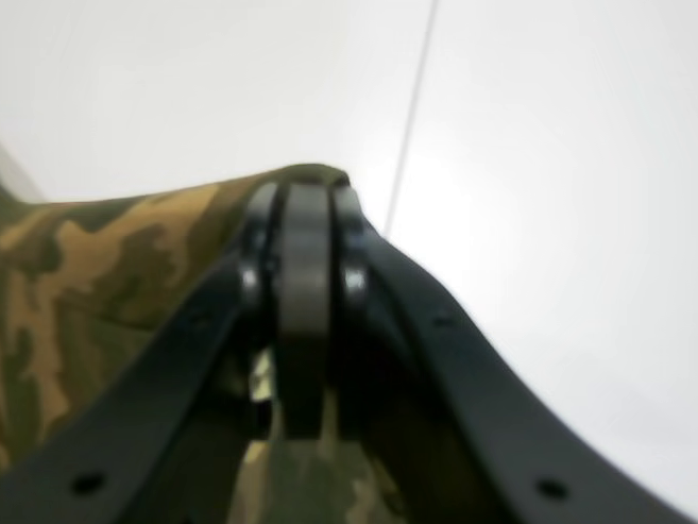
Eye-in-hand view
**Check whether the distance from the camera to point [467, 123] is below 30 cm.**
Yes

